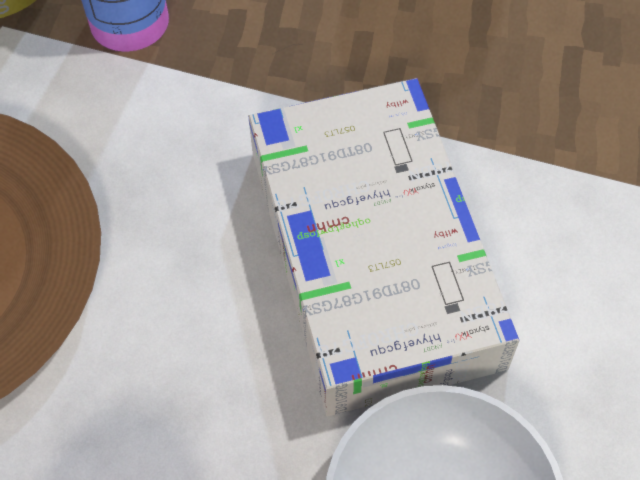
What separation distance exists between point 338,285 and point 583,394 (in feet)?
0.430

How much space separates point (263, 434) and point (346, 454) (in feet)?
0.162

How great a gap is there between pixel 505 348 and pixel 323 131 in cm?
14.6

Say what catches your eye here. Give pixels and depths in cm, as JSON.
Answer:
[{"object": "box", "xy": [379, 247], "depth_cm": 50.4}]

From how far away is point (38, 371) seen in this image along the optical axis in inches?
20.24

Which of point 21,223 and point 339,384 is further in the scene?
point 21,223

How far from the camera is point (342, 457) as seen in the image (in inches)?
18.26

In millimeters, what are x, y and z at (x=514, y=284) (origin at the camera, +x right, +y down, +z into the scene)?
(100, 23, 535)

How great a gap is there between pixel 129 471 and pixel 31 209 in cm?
15.3

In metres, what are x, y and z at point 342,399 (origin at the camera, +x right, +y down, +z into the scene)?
(0.011, 0.074, 0.485)

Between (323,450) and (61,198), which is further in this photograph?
(61,198)

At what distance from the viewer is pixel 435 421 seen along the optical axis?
0.485 m

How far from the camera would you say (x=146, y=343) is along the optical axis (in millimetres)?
521

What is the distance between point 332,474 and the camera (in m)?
0.457

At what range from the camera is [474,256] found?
50.1 cm

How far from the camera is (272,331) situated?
52.3cm

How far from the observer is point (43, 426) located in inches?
19.68

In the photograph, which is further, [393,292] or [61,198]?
[61,198]
